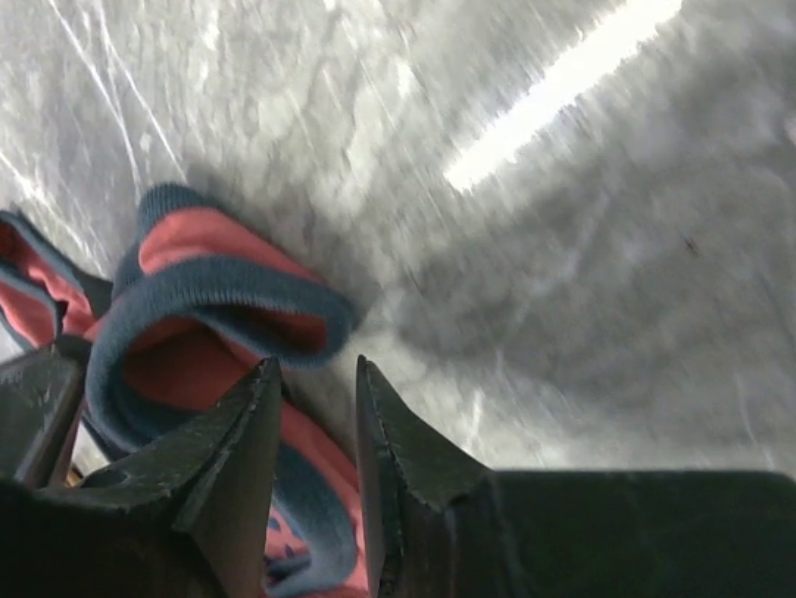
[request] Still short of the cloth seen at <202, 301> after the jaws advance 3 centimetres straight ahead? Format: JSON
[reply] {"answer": false}
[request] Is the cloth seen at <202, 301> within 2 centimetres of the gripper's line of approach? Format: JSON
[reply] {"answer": false}
